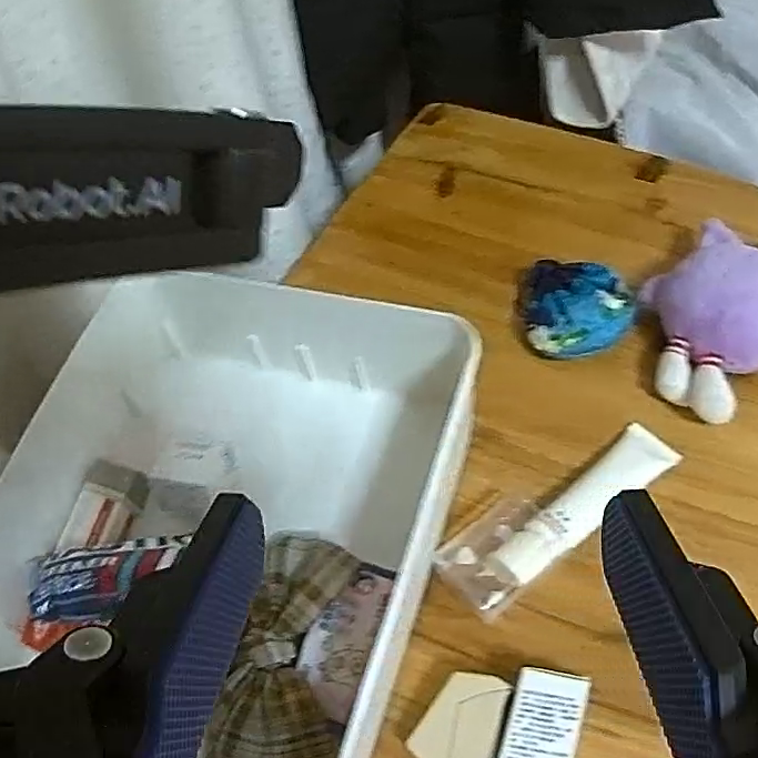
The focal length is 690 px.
**Question:** To place a cup beside the plaid bow on the side away from the blue pouch, should it go left or right of the plaid bow in the image?
**Answer:** Left.

**Question:** Does a rightward nudge carry the purple plush away from the centre or toward the centre of the image?
**Answer:** Away from the centre.

**Question:** Suppose a toss meant for the plaid bow hit the purple plush instead. Did it go wide to the left or right of the target, as seen by the camera?
**Answer:** Right.

**Question:** Scanning upward from the bottom edge of the image, which of the plaid bow or the blue pouch do you hit first?
**Answer:** The plaid bow.

